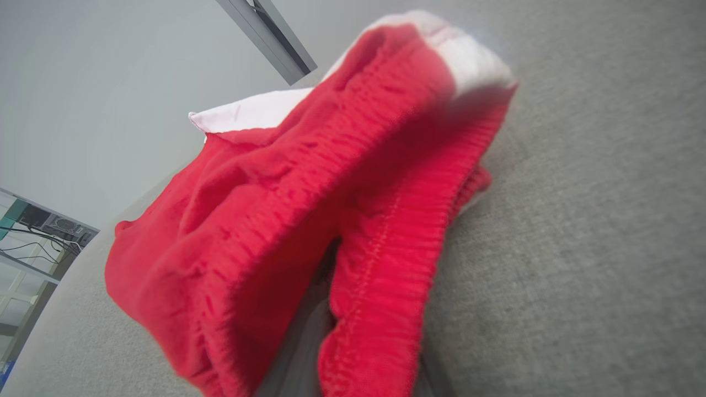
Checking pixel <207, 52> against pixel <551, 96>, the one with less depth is pixel <551, 96>.
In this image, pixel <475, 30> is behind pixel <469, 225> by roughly 0.051 m.
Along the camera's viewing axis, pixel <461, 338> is 0.072 m out.
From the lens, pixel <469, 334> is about 0.071 m away.
